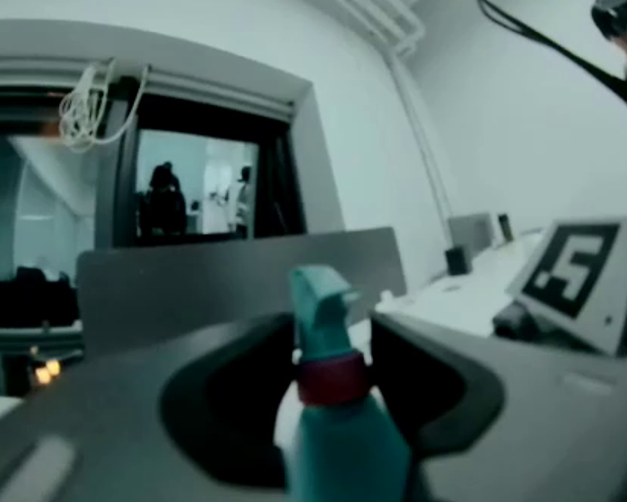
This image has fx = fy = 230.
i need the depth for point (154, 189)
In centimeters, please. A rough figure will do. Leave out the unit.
100

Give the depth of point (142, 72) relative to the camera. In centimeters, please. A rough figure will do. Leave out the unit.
61

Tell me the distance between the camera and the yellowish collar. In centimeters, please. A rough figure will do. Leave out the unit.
Not found.

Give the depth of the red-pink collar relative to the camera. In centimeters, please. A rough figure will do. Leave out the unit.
9

